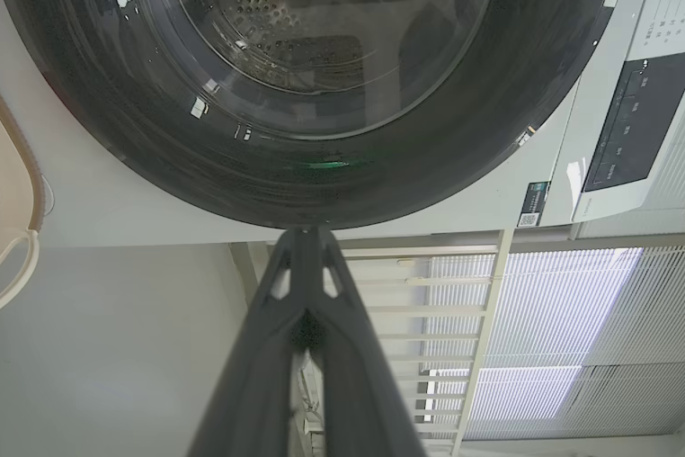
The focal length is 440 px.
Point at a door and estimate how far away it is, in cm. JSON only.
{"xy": [90, 116], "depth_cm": 40.5}
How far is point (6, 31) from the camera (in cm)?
39.9
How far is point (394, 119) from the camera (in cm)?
41.7
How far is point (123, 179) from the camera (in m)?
0.50
